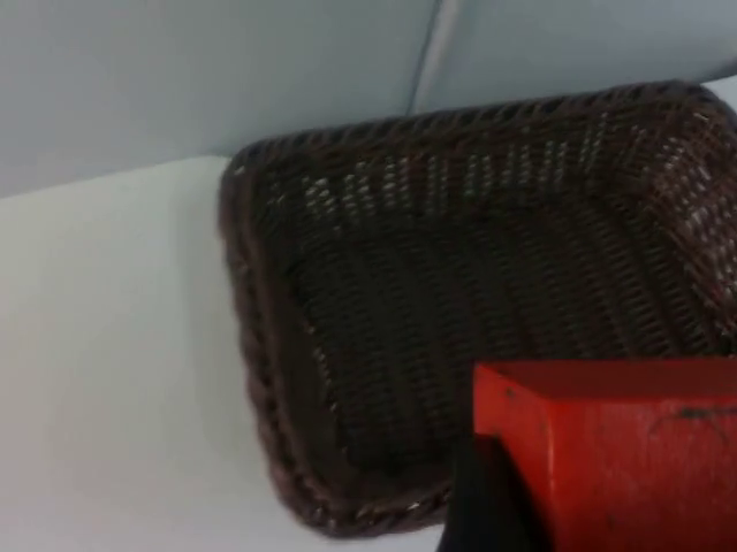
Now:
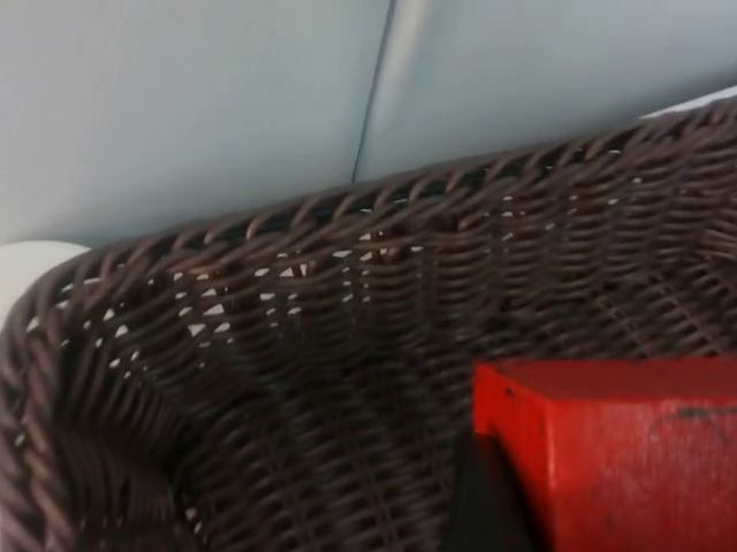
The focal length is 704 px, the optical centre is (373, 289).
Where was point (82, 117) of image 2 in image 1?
[251, 75]
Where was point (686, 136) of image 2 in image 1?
[596, 104]
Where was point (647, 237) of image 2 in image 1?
[576, 170]
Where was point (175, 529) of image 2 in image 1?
[292, 298]
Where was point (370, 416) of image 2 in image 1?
[400, 258]
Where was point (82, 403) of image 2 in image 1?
[258, 211]
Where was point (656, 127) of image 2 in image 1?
[577, 98]
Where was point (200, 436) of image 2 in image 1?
[304, 258]
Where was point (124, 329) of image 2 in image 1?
[277, 181]
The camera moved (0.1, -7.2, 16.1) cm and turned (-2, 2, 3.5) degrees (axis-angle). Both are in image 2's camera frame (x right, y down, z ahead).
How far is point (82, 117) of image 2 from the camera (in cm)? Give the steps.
Same point in image 1: (251, 75)
Lens distortion: small
Without the rotation = (251, 75) rotated by (2, -2, -3.5) degrees = (210, 55)
Shift in x = 210 - 82 = 128 px
Pixels from centre = 210 - 373 = -163 px
Depth = (focal length * move right - pixels from centre * move ahead) / shift = (704 * 0.1 - (-163) * 16.1) / 128 = (70.4 - (-2624.3)) / 128 = 2694.7 / 128 = 21.1 cm
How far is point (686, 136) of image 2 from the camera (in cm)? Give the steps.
Same point in image 1: (596, 104)
Lens distortion: small
Without the rotation = (596, 104) rotated by (2, -2, -3.5) degrees = (559, 67)
Shift in x = 559 - 686 = -127 px
Pixels from centre = 559 - 373 = 186 px
Depth = (focal length * move right - pixels from centre * move ahead) / shift = (704 * 0.1 - 186 * 16.1) / (-127) = (70.4 - 2994.6) / (-127) = -2924.2 / (-127) = 23.0 cm
